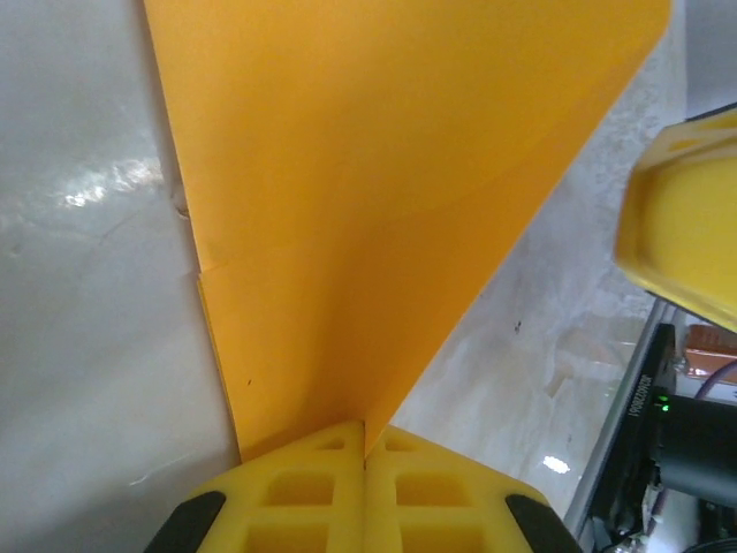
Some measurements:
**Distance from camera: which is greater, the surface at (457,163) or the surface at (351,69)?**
the surface at (457,163)

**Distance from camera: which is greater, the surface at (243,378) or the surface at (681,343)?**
the surface at (681,343)

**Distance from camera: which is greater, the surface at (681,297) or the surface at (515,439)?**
the surface at (515,439)

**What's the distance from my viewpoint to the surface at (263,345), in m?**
0.082 meters

